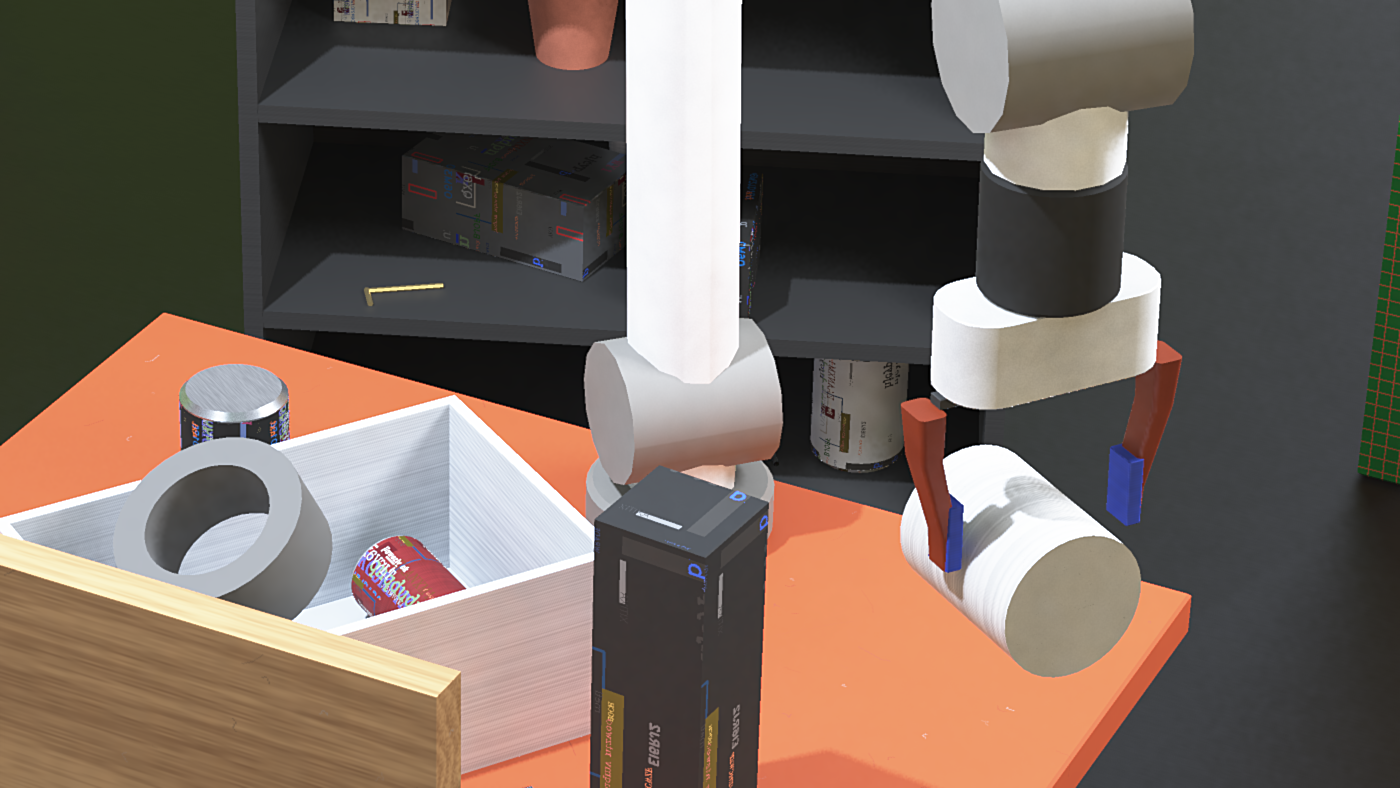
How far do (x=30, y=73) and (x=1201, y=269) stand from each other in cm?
124.9

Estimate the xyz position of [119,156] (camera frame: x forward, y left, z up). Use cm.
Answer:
(457.5, 58.8, 24.1)

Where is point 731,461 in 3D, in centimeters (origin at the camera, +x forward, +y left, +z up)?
(277.7, -1.9, -4.2)

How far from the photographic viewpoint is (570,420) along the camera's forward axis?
376.7cm

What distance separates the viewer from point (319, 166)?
3758 millimetres

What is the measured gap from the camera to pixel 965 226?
369.8 centimetres

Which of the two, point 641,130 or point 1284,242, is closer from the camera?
point 641,130

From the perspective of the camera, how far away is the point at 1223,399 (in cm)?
421.6

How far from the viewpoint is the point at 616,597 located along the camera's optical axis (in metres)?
2.44

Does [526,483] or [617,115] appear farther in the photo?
[617,115]

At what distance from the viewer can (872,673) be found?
2691mm

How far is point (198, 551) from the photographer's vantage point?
8.746 ft

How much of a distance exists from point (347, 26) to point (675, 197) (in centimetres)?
94.6

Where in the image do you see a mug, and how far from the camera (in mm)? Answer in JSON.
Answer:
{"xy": [1028, 565], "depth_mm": 2235}

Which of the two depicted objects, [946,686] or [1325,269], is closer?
[946,686]

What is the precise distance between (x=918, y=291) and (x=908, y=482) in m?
0.18

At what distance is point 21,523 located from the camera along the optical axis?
2589mm

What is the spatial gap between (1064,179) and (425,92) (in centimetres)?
137.6
